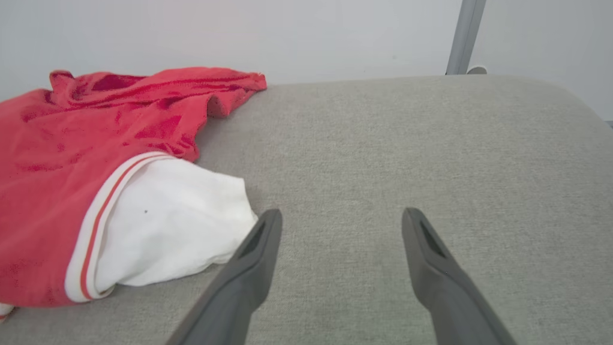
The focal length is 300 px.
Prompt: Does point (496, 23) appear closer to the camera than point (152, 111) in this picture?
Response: no

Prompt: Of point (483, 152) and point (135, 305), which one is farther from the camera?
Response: point (483, 152)

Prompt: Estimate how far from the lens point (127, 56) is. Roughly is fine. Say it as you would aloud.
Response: fifty-two centimetres

